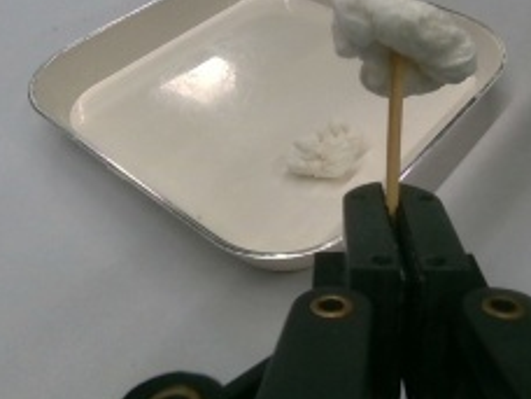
To fit around the smaller cotton tuft, the fingers should spread 2.1cm.
The physical length of the smaller cotton tuft comes to roughly 3.2cm.
The white square tray and the smaller cotton tuft differ in depth, and the closer of them is the smaller cotton tuft.
The vector from the white square tray at (x=122, y=26) to the smaller cotton tuft at (x=327, y=150) has a length of 11.3cm.
